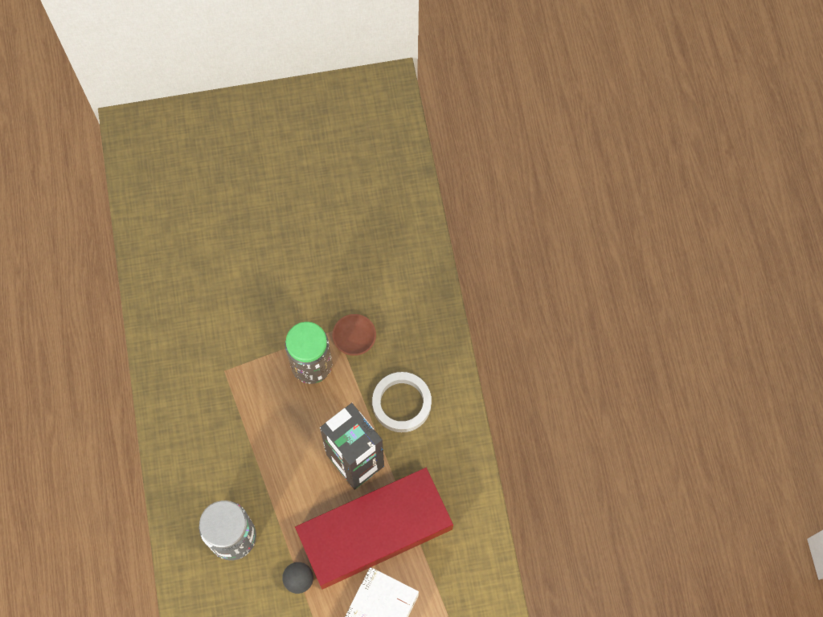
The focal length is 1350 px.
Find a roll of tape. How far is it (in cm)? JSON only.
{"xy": [407, 380], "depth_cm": 236.7}
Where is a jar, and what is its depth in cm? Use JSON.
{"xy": [309, 353], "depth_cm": 225.6}
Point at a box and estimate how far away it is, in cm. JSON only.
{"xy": [353, 446], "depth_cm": 214.3}
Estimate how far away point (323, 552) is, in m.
2.24
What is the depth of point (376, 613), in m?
2.20
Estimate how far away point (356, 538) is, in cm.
224.7
